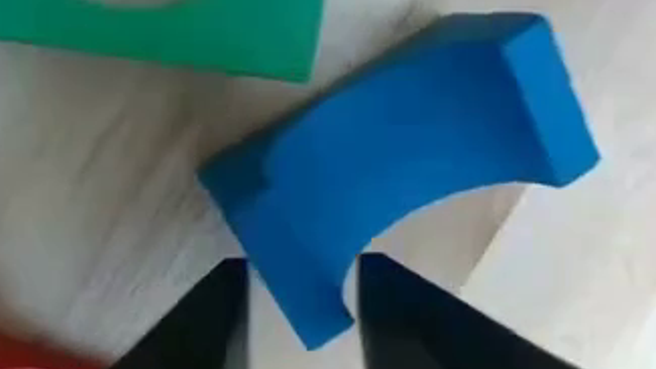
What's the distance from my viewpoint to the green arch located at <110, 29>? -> 3.3 in
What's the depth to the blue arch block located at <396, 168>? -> 4.6 in
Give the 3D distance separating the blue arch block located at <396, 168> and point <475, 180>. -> 0.6 in
